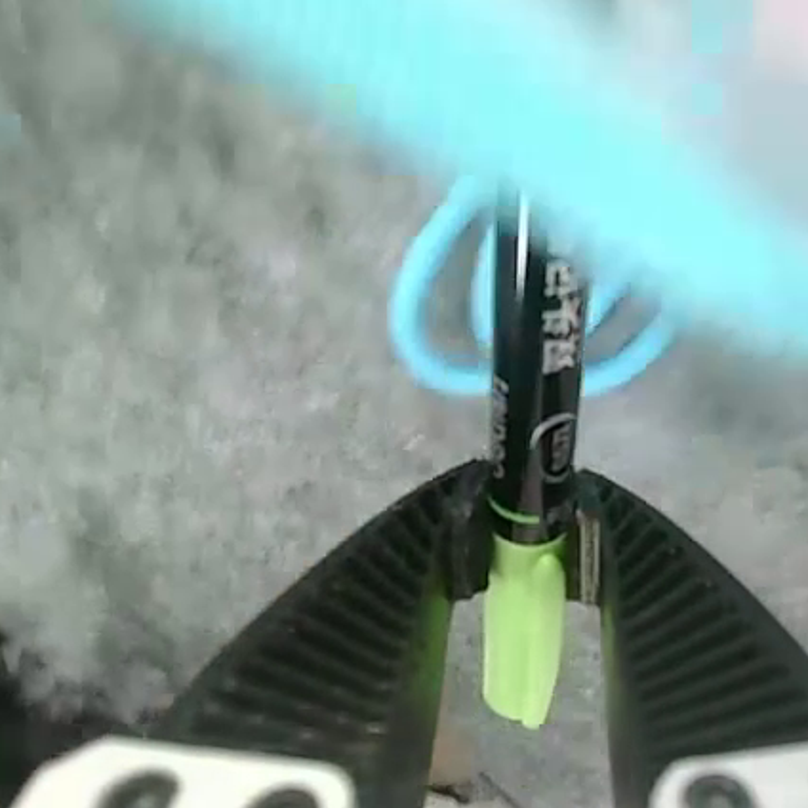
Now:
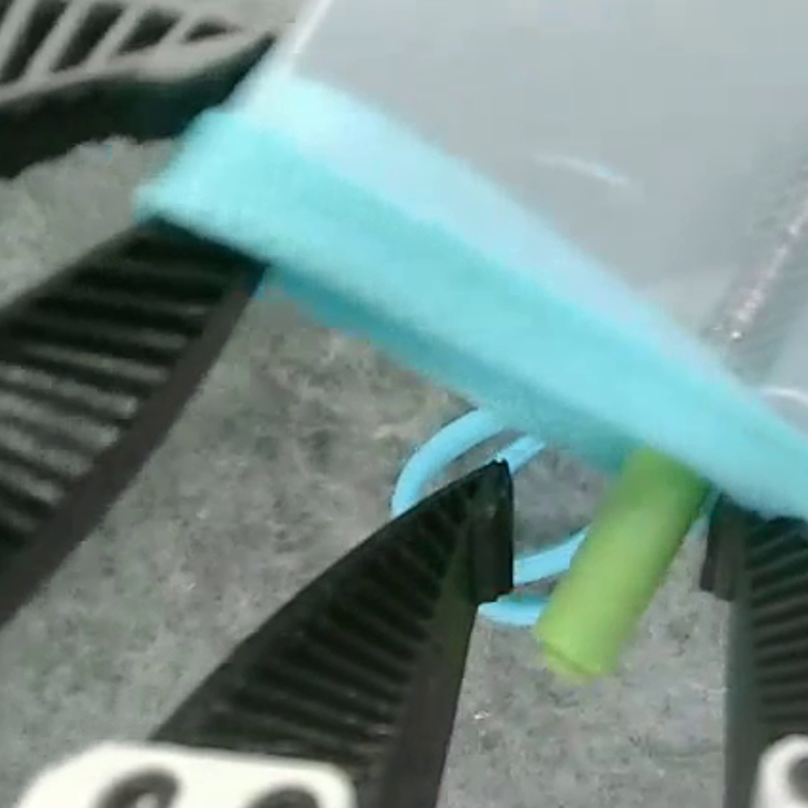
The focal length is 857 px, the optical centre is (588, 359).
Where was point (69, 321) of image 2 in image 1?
on the gripper
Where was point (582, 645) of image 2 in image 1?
moved
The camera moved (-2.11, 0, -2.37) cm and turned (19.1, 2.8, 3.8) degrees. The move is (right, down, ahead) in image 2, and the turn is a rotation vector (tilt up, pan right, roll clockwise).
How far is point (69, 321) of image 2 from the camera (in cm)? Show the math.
Same point in image 1: it moves with the camera, so can't triangulate
Estimated depth ≈ 8.3 cm
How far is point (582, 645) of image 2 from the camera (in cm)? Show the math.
Same point in image 1: it moved, so can't triangulate
Estimated depth ≈ 11.7 cm
